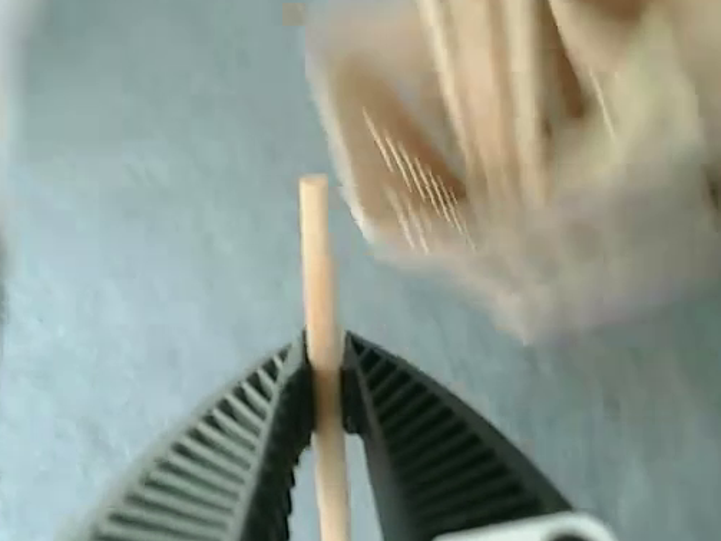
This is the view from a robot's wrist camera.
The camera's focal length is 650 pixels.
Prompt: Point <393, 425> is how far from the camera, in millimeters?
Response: 103 mm from the camera.

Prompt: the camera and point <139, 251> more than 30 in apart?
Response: no

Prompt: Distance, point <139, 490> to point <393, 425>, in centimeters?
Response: The distance is about 4 cm.

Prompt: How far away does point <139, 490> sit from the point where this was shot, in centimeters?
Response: The camera is 9 cm from point <139, 490>.

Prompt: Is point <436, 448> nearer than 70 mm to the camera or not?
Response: no

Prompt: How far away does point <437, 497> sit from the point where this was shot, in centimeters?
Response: That's 9 cm.

